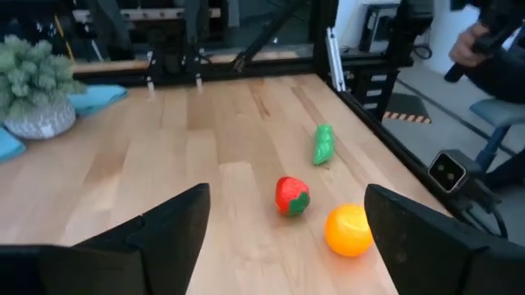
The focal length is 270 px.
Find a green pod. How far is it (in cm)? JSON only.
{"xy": [325, 138], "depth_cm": 41.7}
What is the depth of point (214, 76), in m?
0.633
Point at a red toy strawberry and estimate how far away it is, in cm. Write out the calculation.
Pixel: (292, 193)
Edge pixels: (292, 177), (292, 215)
Size in pixels = 215 - 177 = 38 px
Physical size ≈ 4.5 cm
Depth = focal length * physical size / size in pixels = 270 * 4.5 / 38 = 32.0 cm
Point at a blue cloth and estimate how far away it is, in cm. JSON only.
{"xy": [101, 95], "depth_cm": 54.5}
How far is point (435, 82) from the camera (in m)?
2.737
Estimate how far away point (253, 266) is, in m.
0.278
